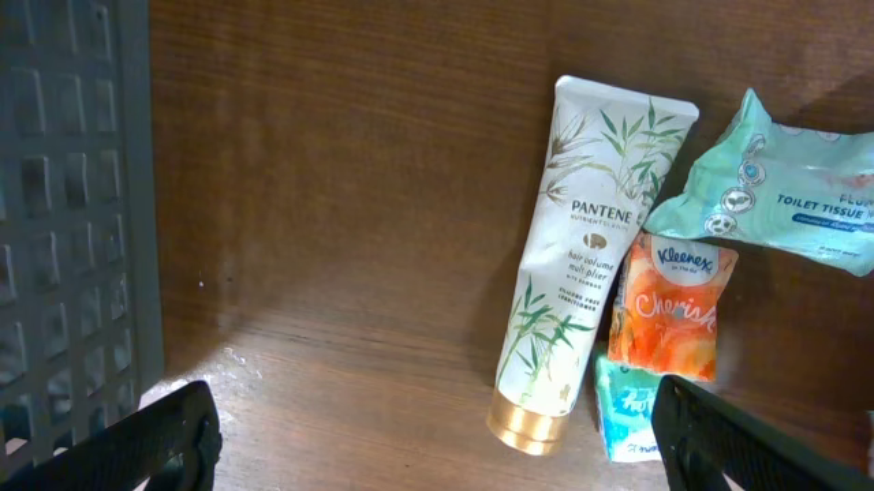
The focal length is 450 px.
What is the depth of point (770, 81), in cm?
23.8
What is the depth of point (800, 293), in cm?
26.4
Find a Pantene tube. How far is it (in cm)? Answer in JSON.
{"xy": [620, 128], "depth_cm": 23.5}
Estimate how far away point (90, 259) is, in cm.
23.9
